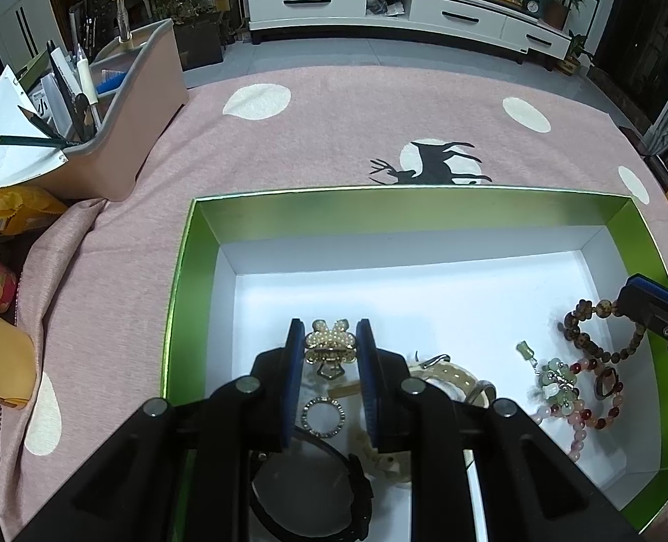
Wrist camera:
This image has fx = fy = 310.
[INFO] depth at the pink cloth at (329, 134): 0.246 metres
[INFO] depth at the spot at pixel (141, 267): 0.182 metres
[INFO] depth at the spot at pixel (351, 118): 0.258 metres
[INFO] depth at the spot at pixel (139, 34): 0.189 metres
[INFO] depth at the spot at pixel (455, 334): 0.167 metres
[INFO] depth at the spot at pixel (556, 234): 0.166 metres
